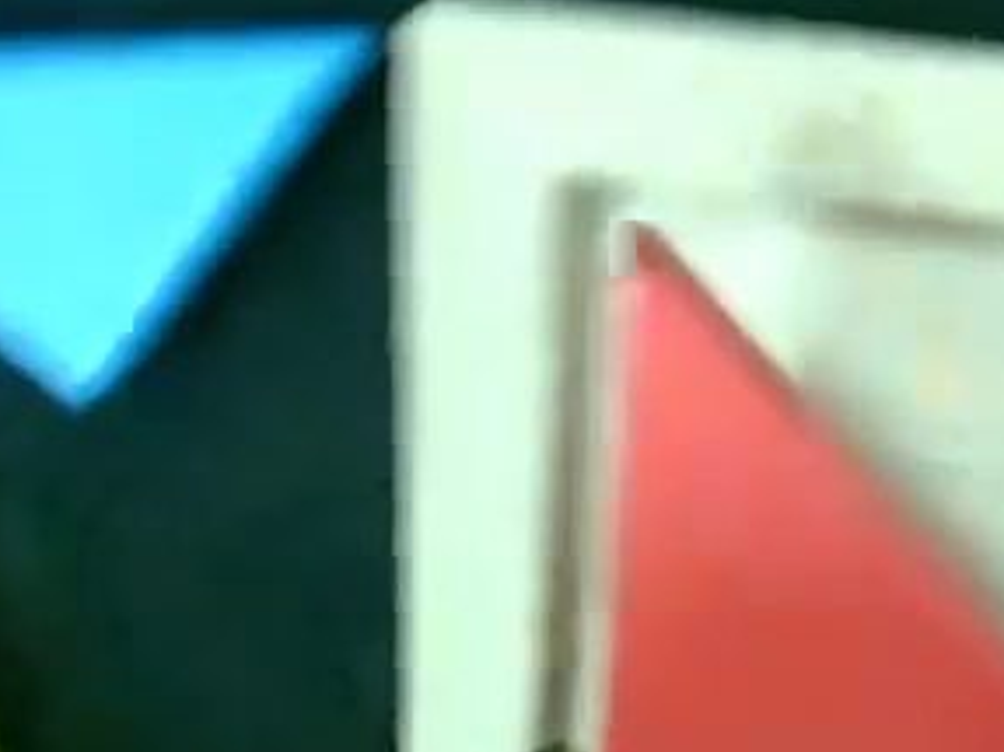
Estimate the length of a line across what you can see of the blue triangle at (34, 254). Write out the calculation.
Real span ≈ 2.5 cm
Edge pixels: (28, 41), (39, 380)
Apparent span = √((39 − 28)² + (380 − 41)²) = 339 px
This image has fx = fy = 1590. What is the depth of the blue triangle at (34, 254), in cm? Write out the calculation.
Distance from the camera = focal length × real span ÷ apparent span = 1590 × 2.5 ÷ 339 = 11.7 cm
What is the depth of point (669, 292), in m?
0.112
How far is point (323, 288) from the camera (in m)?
0.124
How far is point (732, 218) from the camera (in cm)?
11.6
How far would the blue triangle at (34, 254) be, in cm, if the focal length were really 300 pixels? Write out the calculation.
Distance from the camera = focal length × real span ÷ apparent span = 300 × 2.5 ÷ 339 = 2.2 cm
